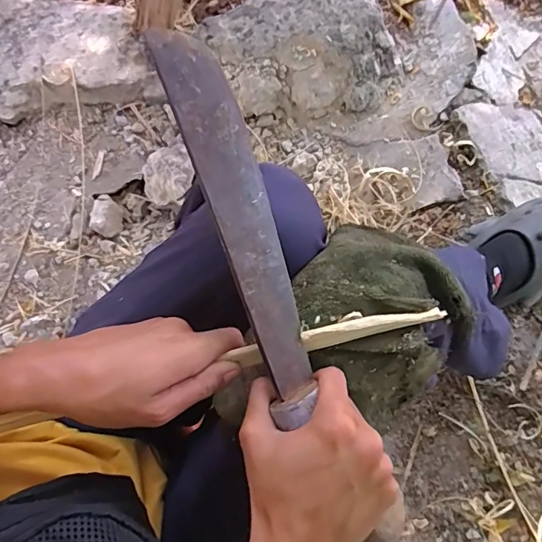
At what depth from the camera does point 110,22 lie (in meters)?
1.054

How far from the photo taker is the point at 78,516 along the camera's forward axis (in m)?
0.297

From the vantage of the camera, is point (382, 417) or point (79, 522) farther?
point (382, 417)

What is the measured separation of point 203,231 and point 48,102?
0.891 metres

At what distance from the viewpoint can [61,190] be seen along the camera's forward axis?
3.508ft

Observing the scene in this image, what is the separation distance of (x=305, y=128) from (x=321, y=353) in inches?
28.00

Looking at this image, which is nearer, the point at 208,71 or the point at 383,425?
the point at 208,71

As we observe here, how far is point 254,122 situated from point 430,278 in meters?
0.707

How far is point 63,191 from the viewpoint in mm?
1067

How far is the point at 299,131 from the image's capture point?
984 mm

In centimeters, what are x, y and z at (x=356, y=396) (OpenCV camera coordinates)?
(7.0, 10.3, 39.1)

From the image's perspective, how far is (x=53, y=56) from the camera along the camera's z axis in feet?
3.456

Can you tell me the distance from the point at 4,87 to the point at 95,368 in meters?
1.041

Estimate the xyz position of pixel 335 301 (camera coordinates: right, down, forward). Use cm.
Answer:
(5.0, 2.4, 37.0)

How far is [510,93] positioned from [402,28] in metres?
0.259

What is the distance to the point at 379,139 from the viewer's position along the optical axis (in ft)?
3.098

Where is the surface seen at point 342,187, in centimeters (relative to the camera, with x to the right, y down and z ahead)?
(14.3, -16.6, 95.7)

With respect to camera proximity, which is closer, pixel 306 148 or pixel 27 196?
pixel 306 148

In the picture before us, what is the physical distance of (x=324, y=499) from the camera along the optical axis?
0.304m

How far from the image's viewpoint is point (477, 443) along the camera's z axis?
2.713 feet

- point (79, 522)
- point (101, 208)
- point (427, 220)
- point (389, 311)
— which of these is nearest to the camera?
point (79, 522)

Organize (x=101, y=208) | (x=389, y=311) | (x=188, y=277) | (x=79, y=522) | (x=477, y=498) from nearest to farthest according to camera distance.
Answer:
1. (x=79, y=522)
2. (x=389, y=311)
3. (x=188, y=277)
4. (x=477, y=498)
5. (x=101, y=208)

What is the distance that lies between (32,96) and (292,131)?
1.983 ft
